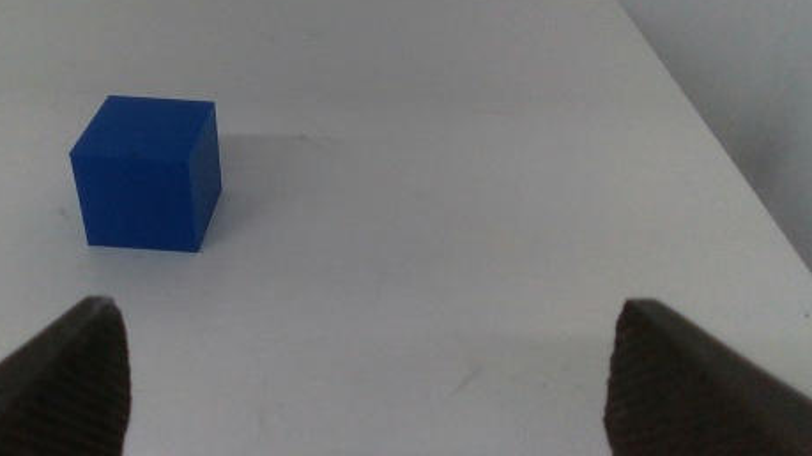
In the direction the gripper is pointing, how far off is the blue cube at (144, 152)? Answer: Roughly 21.2 cm.
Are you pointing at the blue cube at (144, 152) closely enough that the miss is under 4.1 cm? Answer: No
